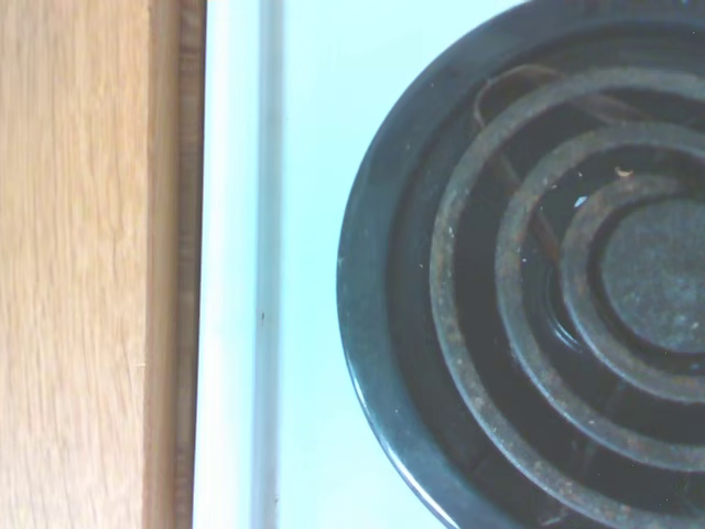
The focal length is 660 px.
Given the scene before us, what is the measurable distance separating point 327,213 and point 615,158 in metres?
0.085

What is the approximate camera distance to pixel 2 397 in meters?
0.205

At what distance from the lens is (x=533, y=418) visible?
0.567ft

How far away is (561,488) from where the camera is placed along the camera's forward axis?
162 millimetres

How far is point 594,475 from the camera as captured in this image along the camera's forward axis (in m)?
0.170

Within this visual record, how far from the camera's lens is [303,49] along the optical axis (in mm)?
208

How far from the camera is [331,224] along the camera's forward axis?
207 millimetres

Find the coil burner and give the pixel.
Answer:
(572,288)

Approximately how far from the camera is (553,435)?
0.566 feet

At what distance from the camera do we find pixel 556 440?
0.173 meters

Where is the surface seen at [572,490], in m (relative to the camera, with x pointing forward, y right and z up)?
(0.162, 0.051, -0.054)

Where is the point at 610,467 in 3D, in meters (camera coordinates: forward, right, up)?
(0.170, 0.064, -0.051)
